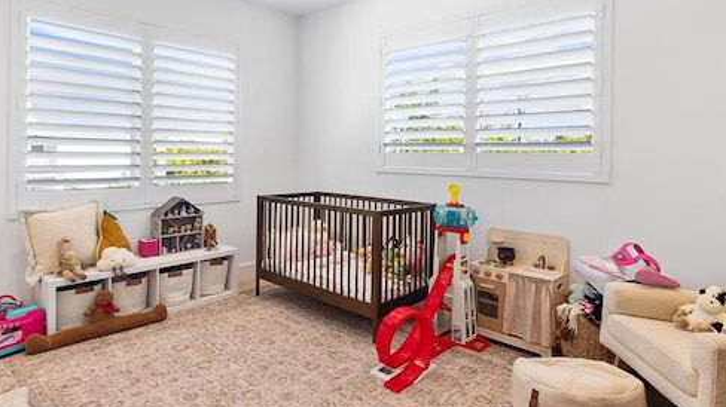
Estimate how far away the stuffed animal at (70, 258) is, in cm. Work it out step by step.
Opposite edges: (59, 239), (78, 281)
Actual size ≈ 30.8 cm
Size in the image = √((78 - 59)² + (281 - 239)²) = 46 px
Focal length ≈ 450 px
Distance from the camera = focal length × actual size / size in the image = 450 × 30.8 / 46 = 301.3 cm
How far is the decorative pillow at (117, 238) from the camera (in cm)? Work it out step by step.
Opposite edges: (105, 210), (97, 259)
Actual size ≈ 36.6 cm
Size in the image = √((105 - 97)² + (259 - 210)²) = 50 px
Distance from the camera = focal length × actual size / size in the image = 450 × 36.6 / 50 = 329.4 cm
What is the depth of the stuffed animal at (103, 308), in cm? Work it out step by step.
Opposite edges: (85, 311), (118, 311)
Actual size ≈ 22.3 cm
Size in the image = 118 - 85 = 33 px
Distance from the camera = focal length × actual size / size in the image = 450 × 22.3 / 33 = 304.1 cm
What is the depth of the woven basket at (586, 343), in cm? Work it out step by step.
Opposite edges: (561, 355), (615, 355)
Actual size ≈ 29.4 cm
Size in the image = 615 - 561 = 54 px
Distance from the camera = focal length × actual size / size in the image = 450 × 29.4 / 54 = 245.0 cm
